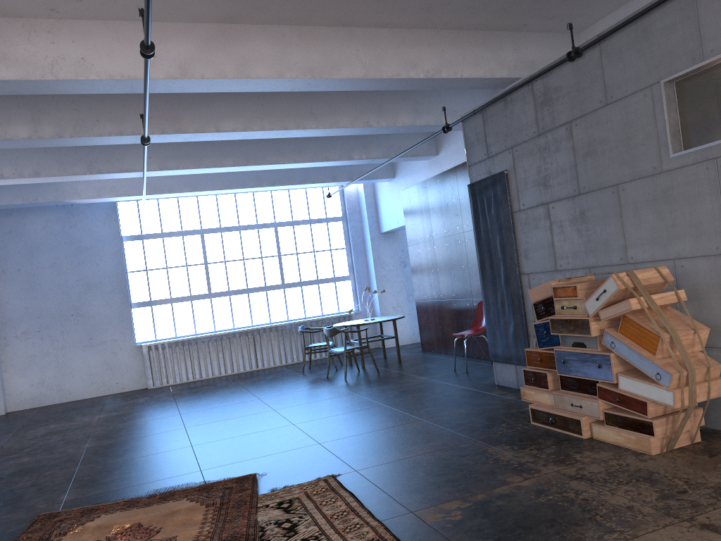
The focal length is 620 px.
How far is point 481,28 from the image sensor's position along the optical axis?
658 centimetres

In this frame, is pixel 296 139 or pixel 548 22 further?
pixel 296 139

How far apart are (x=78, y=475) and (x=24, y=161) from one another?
15.3 feet

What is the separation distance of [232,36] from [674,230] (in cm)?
418

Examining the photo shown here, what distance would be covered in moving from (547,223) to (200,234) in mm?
8364

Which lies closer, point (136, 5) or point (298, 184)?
point (136, 5)

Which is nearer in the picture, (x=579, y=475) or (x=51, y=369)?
(x=579, y=475)

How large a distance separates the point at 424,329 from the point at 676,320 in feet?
25.1

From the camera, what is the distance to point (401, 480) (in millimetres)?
4579

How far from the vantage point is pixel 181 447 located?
259 inches

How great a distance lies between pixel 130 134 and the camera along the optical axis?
23.1 feet

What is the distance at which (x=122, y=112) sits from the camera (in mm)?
7011

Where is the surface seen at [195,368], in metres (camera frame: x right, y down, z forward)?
(-3.77, 1.65, 12.26)

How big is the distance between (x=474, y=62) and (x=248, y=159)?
4213 millimetres

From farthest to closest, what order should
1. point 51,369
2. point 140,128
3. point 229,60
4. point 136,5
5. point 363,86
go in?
point 51,369 → point 140,128 → point 363,86 → point 229,60 → point 136,5

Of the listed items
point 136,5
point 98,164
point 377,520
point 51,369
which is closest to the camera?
point 377,520

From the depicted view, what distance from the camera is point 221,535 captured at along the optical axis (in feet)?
12.7

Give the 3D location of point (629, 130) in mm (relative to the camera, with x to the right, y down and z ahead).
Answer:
(2031, -1284, 5219)

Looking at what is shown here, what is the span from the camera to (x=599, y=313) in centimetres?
469

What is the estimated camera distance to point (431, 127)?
28.0ft

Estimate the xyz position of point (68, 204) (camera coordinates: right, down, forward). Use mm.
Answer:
(-6014, -1501, 11773)

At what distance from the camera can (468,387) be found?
779cm

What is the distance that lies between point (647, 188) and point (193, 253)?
31.8 ft
